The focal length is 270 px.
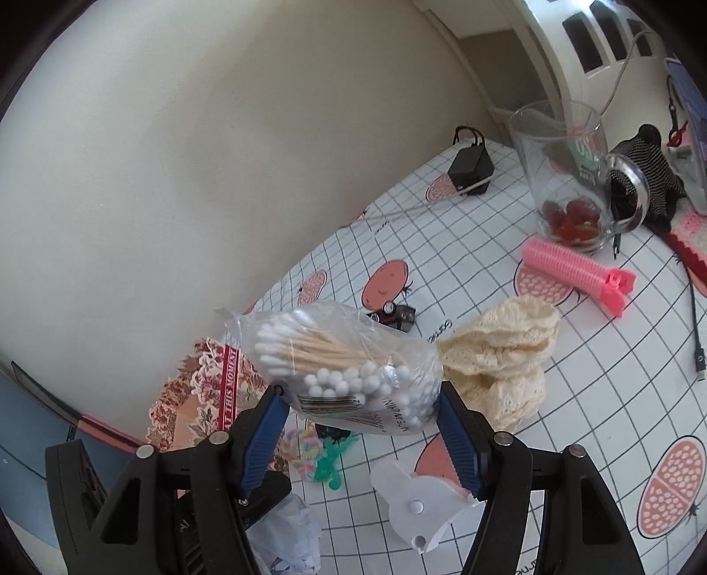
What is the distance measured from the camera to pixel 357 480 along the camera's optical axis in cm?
21.1

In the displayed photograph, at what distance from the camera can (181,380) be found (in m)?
0.345

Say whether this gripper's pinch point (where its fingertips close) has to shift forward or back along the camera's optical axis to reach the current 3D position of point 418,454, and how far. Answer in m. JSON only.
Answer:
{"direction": "forward", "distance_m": 0.064}

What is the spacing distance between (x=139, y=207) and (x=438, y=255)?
0.583m

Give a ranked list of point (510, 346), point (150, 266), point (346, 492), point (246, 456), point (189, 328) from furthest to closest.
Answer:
point (189, 328)
point (150, 266)
point (346, 492)
point (510, 346)
point (246, 456)

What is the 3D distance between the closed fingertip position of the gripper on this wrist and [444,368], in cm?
8.9

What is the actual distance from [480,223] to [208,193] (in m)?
0.474

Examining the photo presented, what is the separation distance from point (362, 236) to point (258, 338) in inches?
13.27

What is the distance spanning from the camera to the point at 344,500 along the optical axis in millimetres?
206

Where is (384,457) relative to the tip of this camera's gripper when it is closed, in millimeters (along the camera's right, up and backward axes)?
(21, -89, -80)

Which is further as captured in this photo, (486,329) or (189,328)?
(189,328)

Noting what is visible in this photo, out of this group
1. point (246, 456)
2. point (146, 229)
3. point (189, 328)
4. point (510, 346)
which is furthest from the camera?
point (189, 328)

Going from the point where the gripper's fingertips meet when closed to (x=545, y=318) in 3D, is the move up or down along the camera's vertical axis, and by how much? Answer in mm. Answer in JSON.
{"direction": "up", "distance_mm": 32}

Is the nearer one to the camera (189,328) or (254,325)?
(254,325)

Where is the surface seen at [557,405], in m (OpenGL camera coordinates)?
(0.138, -0.065, -0.143)

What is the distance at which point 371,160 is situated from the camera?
45.4 cm

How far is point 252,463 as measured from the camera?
0.224 ft

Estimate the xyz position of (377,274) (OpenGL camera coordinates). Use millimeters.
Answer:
(24, 46, -340)

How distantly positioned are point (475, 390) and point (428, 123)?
1.559 feet

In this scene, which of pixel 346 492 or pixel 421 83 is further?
pixel 421 83

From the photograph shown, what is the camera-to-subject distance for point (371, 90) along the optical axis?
356mm

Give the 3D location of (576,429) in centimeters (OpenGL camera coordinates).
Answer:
(14.6, -7.9, -12.5)

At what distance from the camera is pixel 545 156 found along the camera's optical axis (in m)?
0.129

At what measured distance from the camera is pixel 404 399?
0.090 meters

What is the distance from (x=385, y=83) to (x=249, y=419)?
0.517 meters

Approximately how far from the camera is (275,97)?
340mm

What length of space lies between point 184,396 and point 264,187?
0.400 m
